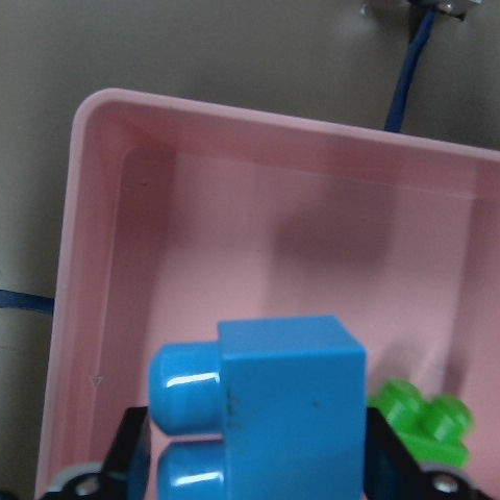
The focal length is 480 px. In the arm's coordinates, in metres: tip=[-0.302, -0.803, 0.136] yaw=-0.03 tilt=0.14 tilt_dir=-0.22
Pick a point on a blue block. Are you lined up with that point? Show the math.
Blue block: pixel (278, 385)
Going straight down, the gripper lands at: (257, 424)
Error right in the picture ≈ 0.002 m
Error up in the picture ≈ 0.020 m
Picture right, in the arm's axes = (cos(yaw), sin(yaw)) = (cos(-0.03), sin(-0.03)) = (1.000, -0.030)
Picture up, in the arm's axes = (-sin(yaw), cos(yaw)) = (0.030, 1.000)
Move = error right * picture right + error up * picture up = 0.002 * (1.000, -0.030) + 0.020 * (0.030, 1.000) = (0.003, 0.020) m
New position = tip + move = (-0.302, -0.803) + (0.003, 0.020) = (-0.299, -0.783) m
Distance to move = sqrt(0.003^2 + 0.020^2) = 0.02022 m
Lined up (within 0.02 m)? 0.02022 >= 0.02, so no
